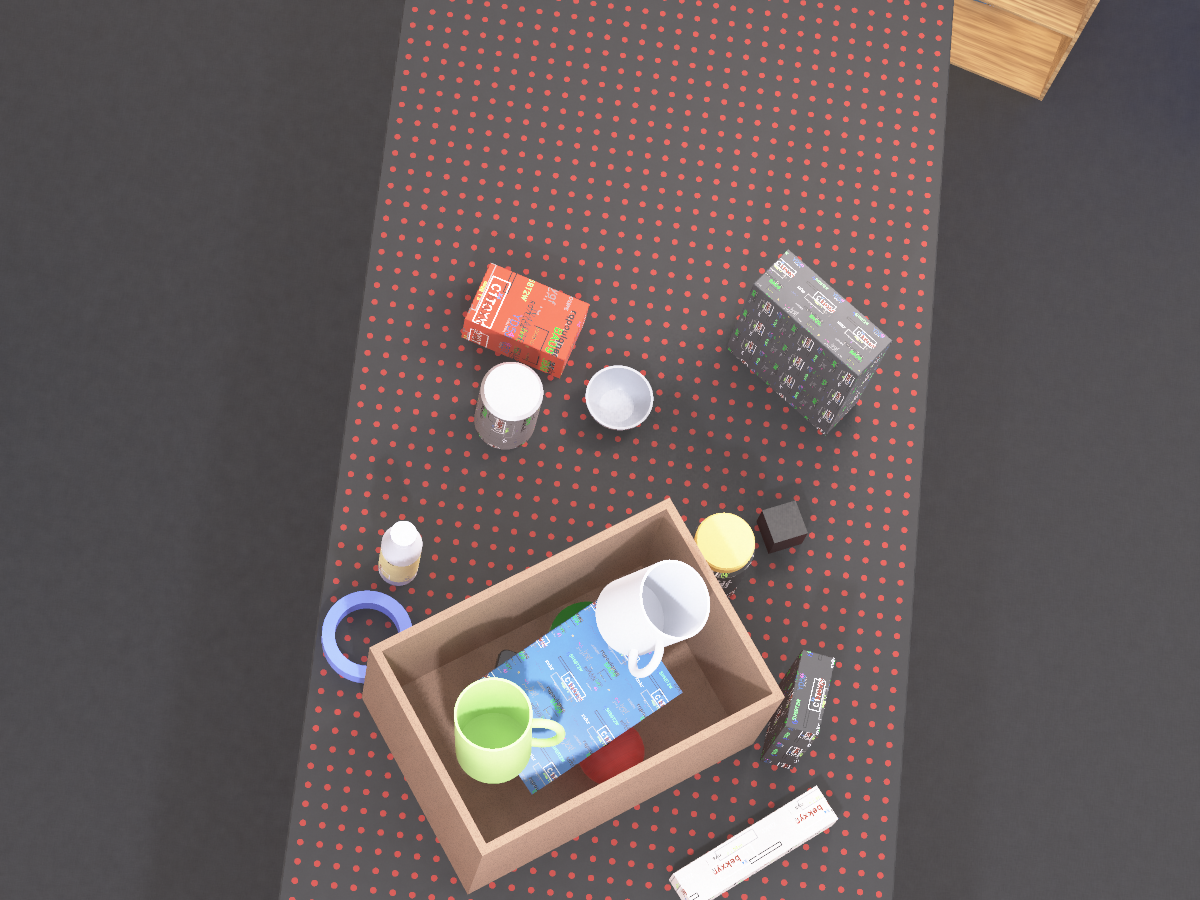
(1) Pixel (593, 762) — depth?
Solution: Approximately 3.36 m.
(2) I need to know: is the book near (581, 693) over 6 m from the camera? Write 1 for yes and 0 for no.
Solution: 0
(3) Depth to the box near (524, 320), please.
Solution: Approximately 3.54 m.
(4) Along the viewing direction, how far away is the mug near (652, 611)?
Solution: Approximately 3.33 m.
(5) At what distance from the camera does pixel (929, 439) appear?
Solution: Approximately 4.41 m.
(6) How long would a straight line from the book near (581, 693) to the box near (524, 320) be?
Solution: Approximately 0.49 m.
(7) camera distance: pixel (344, 669) less than pixel (96, 749)? Write 1 for yes and 0 for no.
Solution: 1
(8) How far off is pixel (908, 827) from whoever took this picture?
Solution: Approximately 4.21 m.
